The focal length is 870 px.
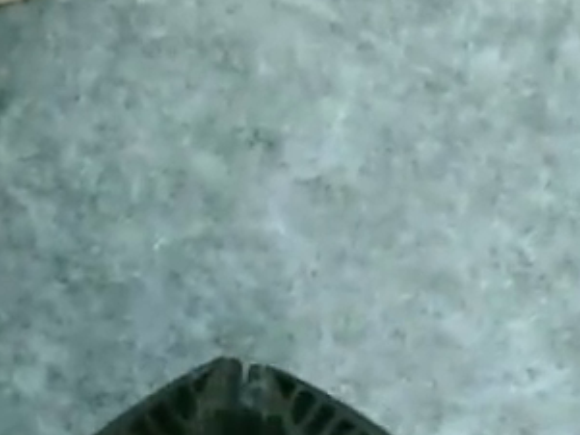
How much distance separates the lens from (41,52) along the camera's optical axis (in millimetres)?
147

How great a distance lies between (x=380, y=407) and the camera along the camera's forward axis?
14.1 centimetres

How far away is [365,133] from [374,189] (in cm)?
1.0

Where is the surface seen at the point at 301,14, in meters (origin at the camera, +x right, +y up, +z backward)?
(0.002, 0.036, -0.155)

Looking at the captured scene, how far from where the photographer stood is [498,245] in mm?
150

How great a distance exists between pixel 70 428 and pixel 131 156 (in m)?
0.04

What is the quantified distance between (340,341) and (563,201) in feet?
0.16

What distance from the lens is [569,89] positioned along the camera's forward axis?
159 millimetres

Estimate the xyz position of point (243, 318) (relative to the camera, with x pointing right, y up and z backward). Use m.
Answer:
(-0.008, -0.016, -0.142)

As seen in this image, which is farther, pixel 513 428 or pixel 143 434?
pixel 513 428

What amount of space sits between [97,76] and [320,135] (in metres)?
0.04

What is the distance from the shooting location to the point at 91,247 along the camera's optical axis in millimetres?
141

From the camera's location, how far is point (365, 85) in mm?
154

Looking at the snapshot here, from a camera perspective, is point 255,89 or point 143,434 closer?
point 143,434

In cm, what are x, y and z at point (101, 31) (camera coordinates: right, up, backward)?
(-3.2, 3.2, -14.9)

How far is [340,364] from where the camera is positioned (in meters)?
0.14

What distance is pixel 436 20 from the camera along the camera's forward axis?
15.9 centimetres

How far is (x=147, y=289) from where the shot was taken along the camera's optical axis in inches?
5.54

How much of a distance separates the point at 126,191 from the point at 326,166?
34 millimetres

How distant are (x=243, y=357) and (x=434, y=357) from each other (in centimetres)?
3.2

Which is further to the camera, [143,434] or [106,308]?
[106,308]
